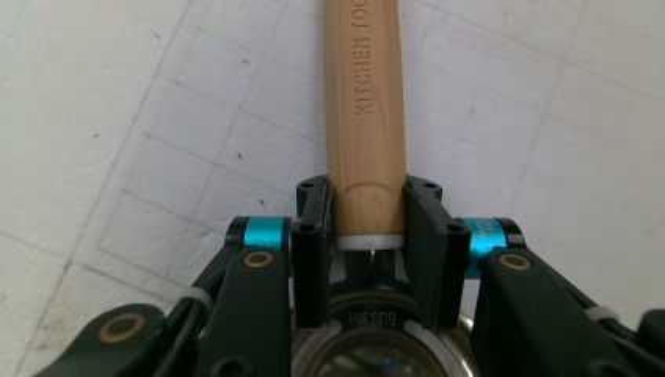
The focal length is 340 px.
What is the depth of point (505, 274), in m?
0.065
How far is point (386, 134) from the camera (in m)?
0.087
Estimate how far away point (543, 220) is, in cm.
11.3
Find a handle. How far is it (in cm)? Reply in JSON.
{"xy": [361, 21], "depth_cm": 8.9}
